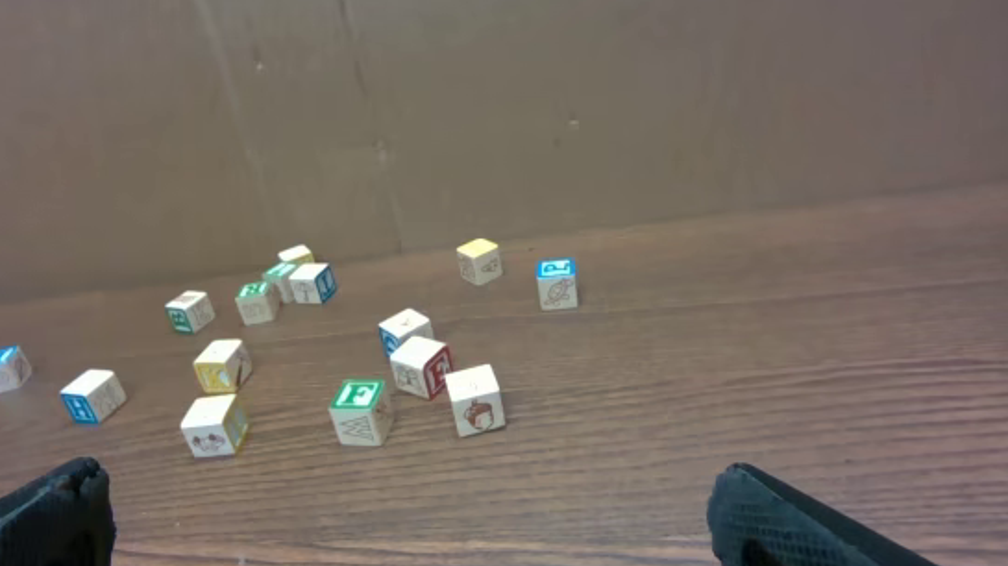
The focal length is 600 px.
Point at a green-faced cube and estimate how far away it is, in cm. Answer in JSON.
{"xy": [363, 407], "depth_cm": 37.6}
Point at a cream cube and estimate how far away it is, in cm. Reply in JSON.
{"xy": [474, 393], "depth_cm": 36.8}
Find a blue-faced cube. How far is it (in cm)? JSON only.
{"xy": [0, 369], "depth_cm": 54.9}
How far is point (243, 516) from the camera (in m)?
0.353
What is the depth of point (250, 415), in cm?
44.4
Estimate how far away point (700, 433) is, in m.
0.339
